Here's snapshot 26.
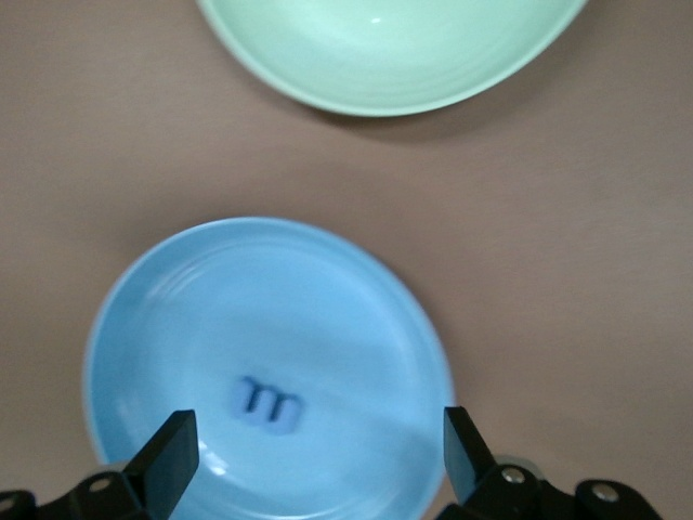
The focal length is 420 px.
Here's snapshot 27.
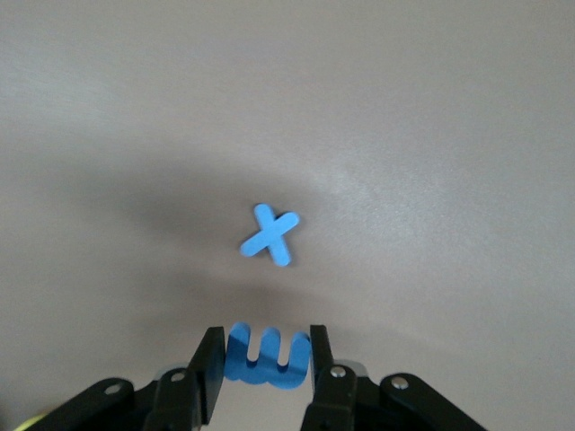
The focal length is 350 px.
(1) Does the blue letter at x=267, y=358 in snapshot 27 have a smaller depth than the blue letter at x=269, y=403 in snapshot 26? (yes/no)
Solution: Yes
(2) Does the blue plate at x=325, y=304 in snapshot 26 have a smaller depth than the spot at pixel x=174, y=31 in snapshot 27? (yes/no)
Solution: No
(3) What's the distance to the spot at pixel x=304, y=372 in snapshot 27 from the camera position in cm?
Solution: 15.0 cm
